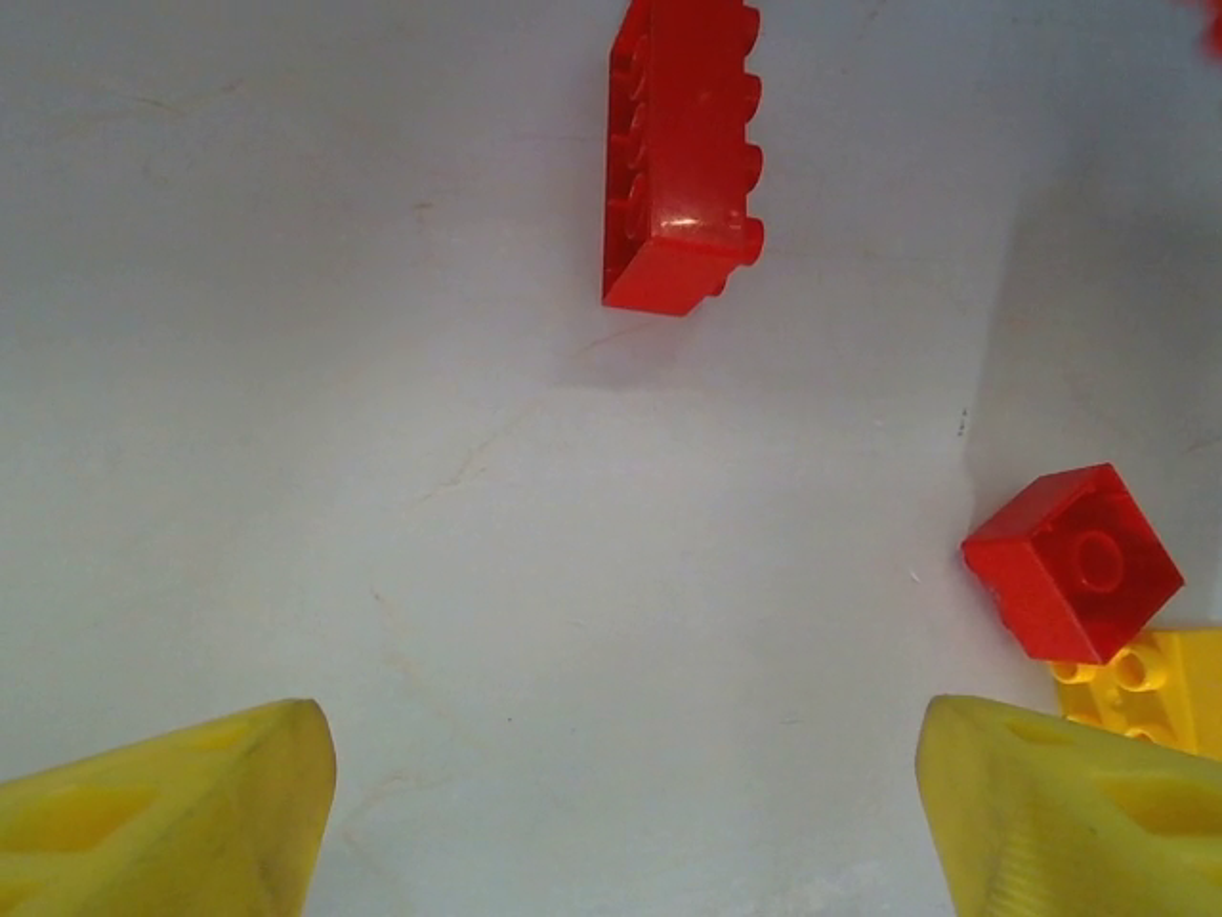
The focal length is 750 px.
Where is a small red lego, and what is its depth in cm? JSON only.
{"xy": [1074, 560], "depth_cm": 15.5}
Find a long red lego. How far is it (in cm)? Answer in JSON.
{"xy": [682, 163], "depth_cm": 13.6}
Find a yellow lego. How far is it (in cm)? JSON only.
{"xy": [1144, 690], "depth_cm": 15.2}
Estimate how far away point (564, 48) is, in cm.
17.0
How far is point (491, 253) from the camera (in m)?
0.155
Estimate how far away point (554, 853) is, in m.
0.137
